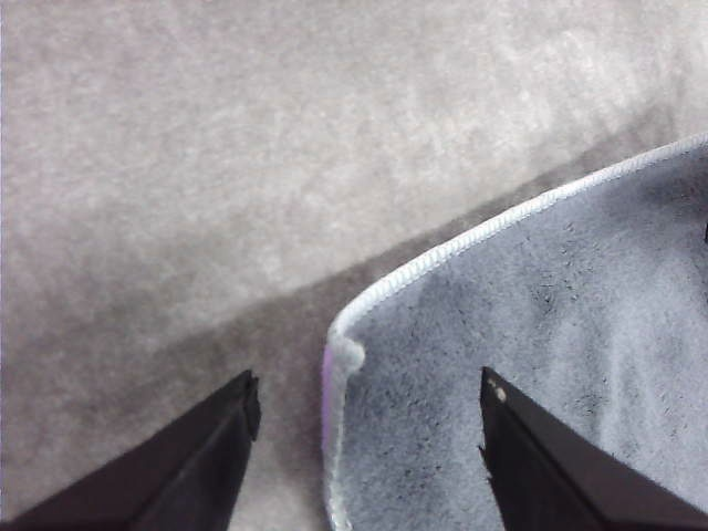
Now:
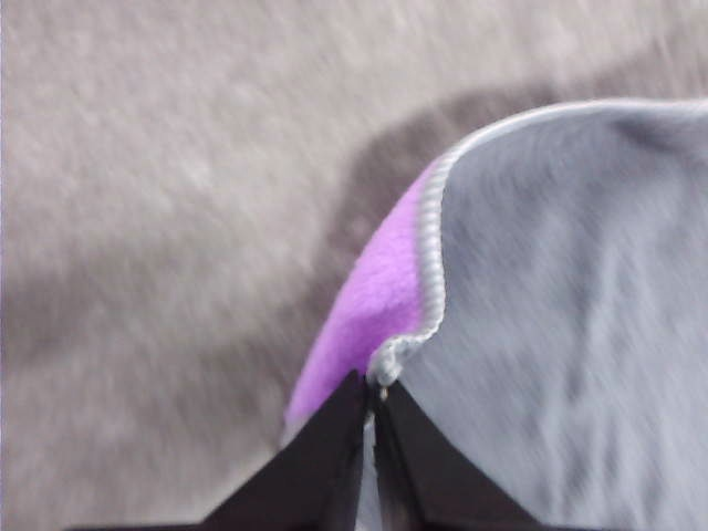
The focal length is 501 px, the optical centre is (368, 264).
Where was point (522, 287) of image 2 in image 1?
[540, 386]
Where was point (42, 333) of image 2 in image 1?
[128, 408]
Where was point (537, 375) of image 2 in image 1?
hidden
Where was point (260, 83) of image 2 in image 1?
[327, 198]
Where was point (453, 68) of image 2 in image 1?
[481, 191]
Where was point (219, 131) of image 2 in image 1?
[291, 236]
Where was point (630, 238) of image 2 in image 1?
[634, 345]
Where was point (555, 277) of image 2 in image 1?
[569, 378]
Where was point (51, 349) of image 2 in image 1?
[134, 423]
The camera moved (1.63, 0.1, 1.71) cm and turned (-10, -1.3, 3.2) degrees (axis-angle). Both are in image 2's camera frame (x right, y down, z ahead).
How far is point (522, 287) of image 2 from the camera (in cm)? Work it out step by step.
Same point in image 1: (540, 386)
Lens distortion: small
With the camera's turn undone = (540, 386) rotated by (10, 1.3, -3.2) degrees = (552, 287)
Parallax in x = 552 - 522 = 30 px
Pixels from centre = 552 - 368 = 184 px
Depth = (focal length · move right - pixels from centre · move ahead) / parallax = (501 · 1.63 - 184 · 1.71) / 30 = (816.63 - 314.64) / 30 = 501.99 / 30 = 16.7 cm
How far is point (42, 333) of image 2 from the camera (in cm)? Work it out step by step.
Same point in image 1: (128, 408)
Lens distortion: small
With the camera's turn undone = (128, 408) rotated by (10, 1.3, -3.2) degrees = (156, 328)
Parallax in x = 156 - 42 = 114 px
Pixels from centre = 156 - 368 = -212 px
Depth = (focal length · move right - pixels from centre · move ahead) / parallax = (501 · 1.63 - (-212) · 1.71) / 114 = (816.63 - (-362.52)) / 114 = 1179.15 / 114 = 10.3 cm
